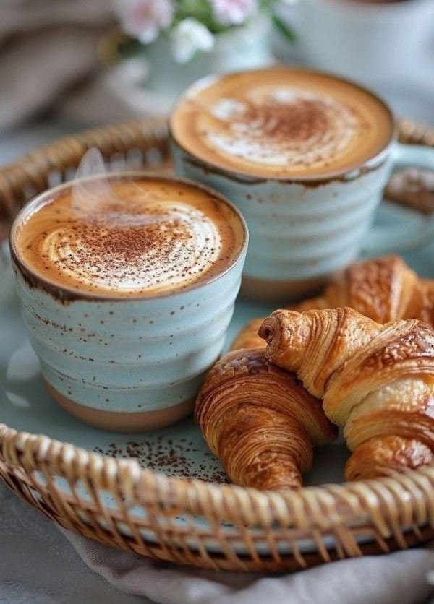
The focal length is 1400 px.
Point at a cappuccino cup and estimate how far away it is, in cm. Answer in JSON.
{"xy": [127, 294], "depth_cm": 51.4}
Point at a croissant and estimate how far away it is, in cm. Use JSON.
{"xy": [260, 420], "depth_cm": 51.7}
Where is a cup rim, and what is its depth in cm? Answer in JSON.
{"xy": [106, 298], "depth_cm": 50.5}
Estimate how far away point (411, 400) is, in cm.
50.4
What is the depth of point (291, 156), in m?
0.605
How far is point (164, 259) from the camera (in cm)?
53.4
